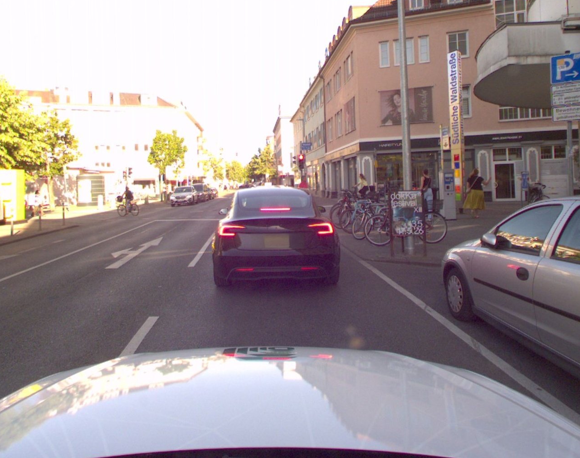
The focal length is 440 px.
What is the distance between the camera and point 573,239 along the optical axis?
3.38 meters

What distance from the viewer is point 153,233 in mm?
13864

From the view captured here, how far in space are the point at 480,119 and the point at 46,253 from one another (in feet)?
76.8

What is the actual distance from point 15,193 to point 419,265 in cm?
1807

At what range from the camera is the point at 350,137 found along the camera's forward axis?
30.1 m

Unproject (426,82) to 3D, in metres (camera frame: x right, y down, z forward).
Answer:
(7.90, -8.63, 25.99)

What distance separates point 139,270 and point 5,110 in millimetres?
16726

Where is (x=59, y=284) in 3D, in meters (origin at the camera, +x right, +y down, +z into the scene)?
(-3.64, 0.84, 6.73)

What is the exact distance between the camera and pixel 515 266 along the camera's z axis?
3842mm

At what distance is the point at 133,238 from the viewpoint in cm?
1261

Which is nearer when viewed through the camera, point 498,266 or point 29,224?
point 498,266

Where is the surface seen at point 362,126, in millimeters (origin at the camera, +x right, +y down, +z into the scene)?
(4320, -6361, 27228)

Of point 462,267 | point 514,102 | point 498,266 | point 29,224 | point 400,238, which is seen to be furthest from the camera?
point 29,224

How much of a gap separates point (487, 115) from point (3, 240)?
2440 cm

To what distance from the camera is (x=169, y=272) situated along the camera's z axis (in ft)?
24.9

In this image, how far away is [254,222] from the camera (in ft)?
19.4

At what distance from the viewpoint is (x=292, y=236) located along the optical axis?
592 centimetres

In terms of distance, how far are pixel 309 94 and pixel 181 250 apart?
3969 cm

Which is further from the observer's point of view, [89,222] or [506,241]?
[89,222]

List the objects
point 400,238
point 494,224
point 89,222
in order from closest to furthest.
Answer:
1. point 494,224
2. point 400,238
3. point 89,222

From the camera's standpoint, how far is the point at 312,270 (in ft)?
19.4

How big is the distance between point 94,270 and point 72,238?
7005 millimetres

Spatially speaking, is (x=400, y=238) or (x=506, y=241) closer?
(x=506, y=241)
